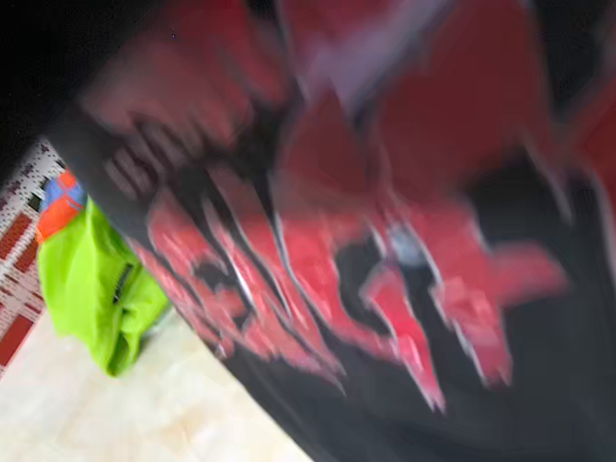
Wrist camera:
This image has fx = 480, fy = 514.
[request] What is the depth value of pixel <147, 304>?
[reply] 47.3 cm
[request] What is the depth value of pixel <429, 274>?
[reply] 9.0 cm
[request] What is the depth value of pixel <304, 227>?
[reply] 10.1 cm
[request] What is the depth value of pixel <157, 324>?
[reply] 48.7 cm
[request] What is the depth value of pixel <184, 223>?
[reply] 12.7 cm
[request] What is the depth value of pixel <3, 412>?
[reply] 55.4 cm
